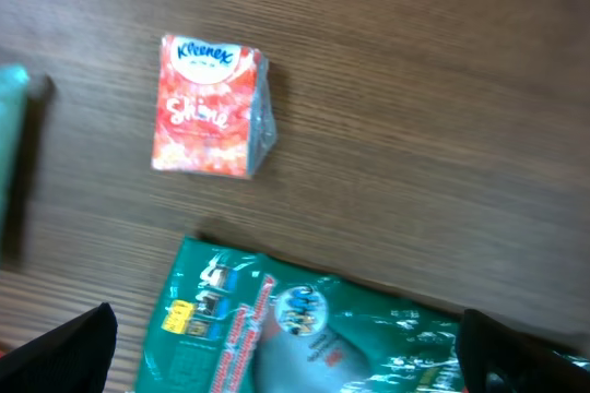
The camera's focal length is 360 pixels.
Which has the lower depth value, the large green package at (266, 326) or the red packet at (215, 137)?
red packet
